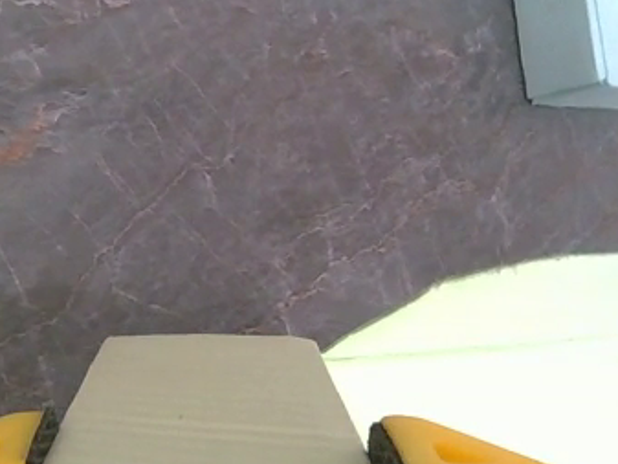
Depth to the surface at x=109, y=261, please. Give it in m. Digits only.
0.232
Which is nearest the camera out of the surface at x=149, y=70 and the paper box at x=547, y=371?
surface at x=149, y=70
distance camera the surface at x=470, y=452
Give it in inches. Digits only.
3.3
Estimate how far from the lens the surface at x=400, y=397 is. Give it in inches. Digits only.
12.2
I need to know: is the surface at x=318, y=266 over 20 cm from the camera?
Yes.
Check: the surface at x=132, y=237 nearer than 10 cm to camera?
No.
